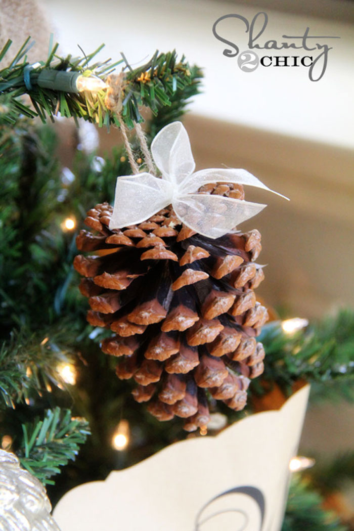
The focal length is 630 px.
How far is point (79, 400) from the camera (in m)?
0.37
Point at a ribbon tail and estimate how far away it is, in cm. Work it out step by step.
Pixel: (224, 178)
Opposite edges: (185, 178), (288, 197)
Apparent span = sqrt((288 - 185)**2 + (197 - 178)**2) = 105 px
Physical span ~ 4.8 cm
Depth = focal length * physical span / apparent span = 630 * 4.8 / 105 = 28.8 cm
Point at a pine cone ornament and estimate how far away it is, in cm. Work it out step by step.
Pixel: (178, 283)
Opposite edges: (163, 128), (192, 430)
Apparent span = sqrt((192 - 163)**2 + (430 - 128)**2) = 303 px
Physical span ~ 14.2 cm
Depth = focal length * physical span / apparent span = 630 * 14.2 / 303 = 29.5 cm
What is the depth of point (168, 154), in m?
0.30
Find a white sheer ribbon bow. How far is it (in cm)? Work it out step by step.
Pixel: (182, 190)
Opposite edges: (117, 180), (286, 198)
Apparent span = sqrt((286 - 117)**2 + (198 - 180)**2) = 170 px
Physical span ~ 7.7 cm
Depth = focal length * physical span / apparent span = 630 * 7.7 / 170 = 28.5 cm
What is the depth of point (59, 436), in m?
0.30
